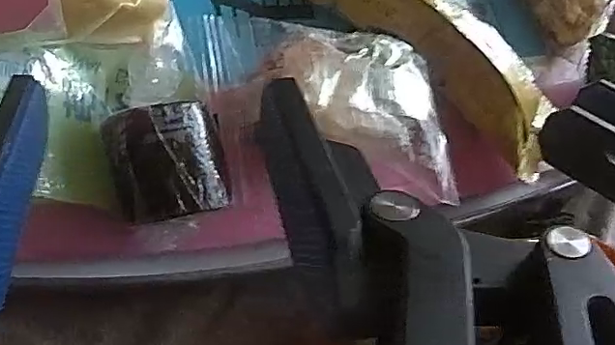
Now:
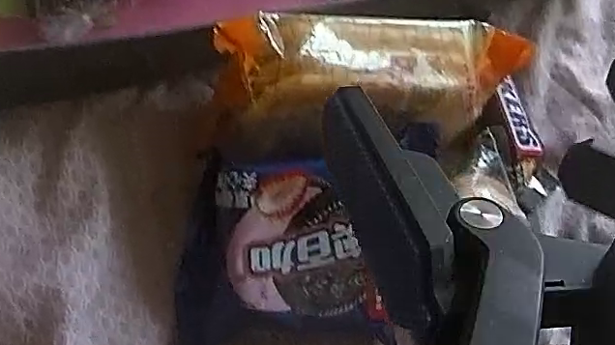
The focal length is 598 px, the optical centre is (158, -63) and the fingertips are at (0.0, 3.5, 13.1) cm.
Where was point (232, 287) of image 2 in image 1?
out of view
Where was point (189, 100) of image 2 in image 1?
[288, 306]
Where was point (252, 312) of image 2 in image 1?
out of view
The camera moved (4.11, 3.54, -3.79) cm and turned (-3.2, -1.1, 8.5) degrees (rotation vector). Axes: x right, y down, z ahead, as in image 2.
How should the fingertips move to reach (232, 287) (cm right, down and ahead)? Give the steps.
Same point in image 1: out of view, so can't triangulate
Depth ≈ 13.4 cm
Right of the camera ≈ 1.9 cm
Down from the camera ≈ 9.0 cm
Offset = (right, down, depth) − fingertips = (1.9, 9.0, 13.4) − (0.0, 3.5, 13.1) = (1.9, 5.5, 0.3) cm
Is that point where the fingertips would close? no
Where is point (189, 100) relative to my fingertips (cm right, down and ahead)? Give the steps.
Same point in image 1: (288, 306)
Lens distortion: too large to triangulate
Depth ≈ 17.9 cm
Right of the camera = (x − centre x) × depth / focal length = (189 − 158) × 17.9 / 598 = 0.9 cm
Down from the camera = (y − centre y) × depth / focal length = (100 − (-63)) × 17.9 / 598 = 4.9 cm
Offset = (right, down, depth) − fingertips = (0.9, 4.9, 17.9) − (0.0, 3.5, 13.1) = (0.9, 1.4, 4.8) cm
Is that point where the fingertips would close? no
